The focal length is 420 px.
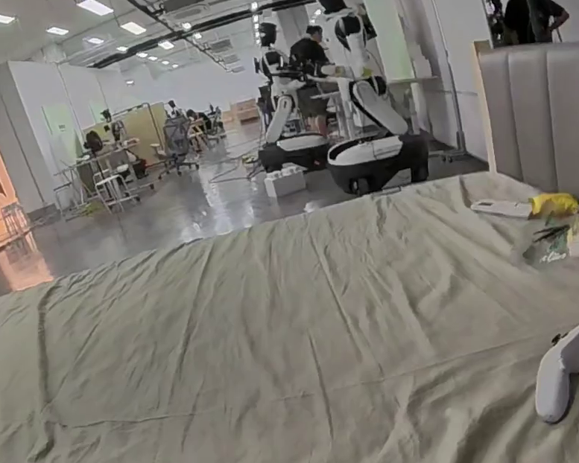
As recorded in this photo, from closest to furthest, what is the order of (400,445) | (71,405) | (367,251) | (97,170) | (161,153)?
(400,445) < (71,405) < (367,251) < (97,170) < (161,153)

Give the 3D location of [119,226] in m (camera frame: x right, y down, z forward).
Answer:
(-1.859, -0.096, 4.440)

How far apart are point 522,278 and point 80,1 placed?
826.7 cm

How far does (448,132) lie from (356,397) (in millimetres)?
3820

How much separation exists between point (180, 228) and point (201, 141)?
3812 mm

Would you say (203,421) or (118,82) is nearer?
(203,421)

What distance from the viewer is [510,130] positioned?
1.065 meters

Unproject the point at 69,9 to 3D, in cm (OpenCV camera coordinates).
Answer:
(-380.0, -448.2, 674.2)

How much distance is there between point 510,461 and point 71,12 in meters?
8.885

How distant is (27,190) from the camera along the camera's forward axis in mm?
6573

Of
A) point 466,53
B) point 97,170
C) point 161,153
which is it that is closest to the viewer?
point 466,53

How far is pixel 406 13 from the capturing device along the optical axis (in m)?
3.941

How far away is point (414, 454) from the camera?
0.370 metres

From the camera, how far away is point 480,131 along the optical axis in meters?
3.103

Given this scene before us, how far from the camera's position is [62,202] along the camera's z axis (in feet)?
21.825

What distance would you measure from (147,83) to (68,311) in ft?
24.401

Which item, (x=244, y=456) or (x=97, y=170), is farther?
(x=97, y=170)

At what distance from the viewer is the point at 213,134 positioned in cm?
721.8

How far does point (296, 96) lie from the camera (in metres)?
4.062

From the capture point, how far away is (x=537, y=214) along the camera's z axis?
32.97 inches

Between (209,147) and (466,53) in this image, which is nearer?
(466,53)

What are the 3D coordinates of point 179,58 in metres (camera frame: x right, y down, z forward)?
(-1.838, -3.266, 7.345)

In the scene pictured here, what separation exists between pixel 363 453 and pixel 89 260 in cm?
362.6
